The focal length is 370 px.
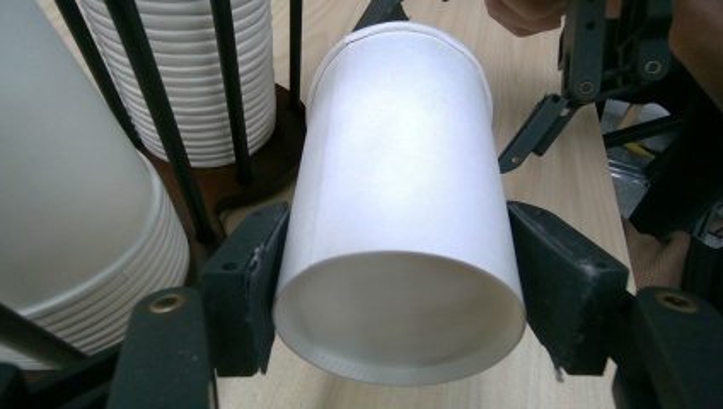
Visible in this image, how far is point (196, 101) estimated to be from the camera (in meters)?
0.16

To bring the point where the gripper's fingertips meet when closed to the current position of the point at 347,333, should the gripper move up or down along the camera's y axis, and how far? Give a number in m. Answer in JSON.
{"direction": "down", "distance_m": 0.020}

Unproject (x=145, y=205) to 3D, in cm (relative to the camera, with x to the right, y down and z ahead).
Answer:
(-7.1, 0.0, 12.1)

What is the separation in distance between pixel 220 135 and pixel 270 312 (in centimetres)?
12.7

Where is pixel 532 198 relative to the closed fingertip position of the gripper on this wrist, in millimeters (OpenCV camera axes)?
(97, -11, 117)

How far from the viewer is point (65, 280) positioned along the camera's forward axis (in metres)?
0.10

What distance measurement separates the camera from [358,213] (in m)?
0.07

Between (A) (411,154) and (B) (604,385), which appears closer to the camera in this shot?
(A) (411,154)

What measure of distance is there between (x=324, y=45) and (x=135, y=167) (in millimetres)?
225

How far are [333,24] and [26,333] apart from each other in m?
0.31

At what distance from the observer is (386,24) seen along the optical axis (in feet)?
0.34

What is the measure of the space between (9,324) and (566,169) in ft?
0.92

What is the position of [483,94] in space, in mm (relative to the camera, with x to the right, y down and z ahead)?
(34, -31, 104)

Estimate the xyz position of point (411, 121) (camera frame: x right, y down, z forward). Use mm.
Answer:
(11, -18, 81)

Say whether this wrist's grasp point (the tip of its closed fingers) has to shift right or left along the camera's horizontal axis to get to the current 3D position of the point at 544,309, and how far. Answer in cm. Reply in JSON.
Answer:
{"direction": "right", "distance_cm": 2.8}

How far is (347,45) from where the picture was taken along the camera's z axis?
4.32 inches

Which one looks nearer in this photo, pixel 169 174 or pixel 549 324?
pixel 549 324

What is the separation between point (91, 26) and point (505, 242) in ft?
0.58

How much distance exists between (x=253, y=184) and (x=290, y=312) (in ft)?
0.42

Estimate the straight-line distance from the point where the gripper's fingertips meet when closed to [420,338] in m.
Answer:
0.04

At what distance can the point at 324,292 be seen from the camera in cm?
7.1

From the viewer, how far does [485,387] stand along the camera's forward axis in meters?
0.16

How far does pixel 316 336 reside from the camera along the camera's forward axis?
8.1 cm

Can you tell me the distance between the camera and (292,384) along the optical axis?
0.489ft

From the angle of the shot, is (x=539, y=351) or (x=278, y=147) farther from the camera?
(x=278, y=147)

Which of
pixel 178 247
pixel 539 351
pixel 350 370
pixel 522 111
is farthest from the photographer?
pixel 522 111

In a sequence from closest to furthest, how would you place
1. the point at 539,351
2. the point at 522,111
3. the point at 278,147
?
the point at 539,351, the point at 278,147, the point at 522,111
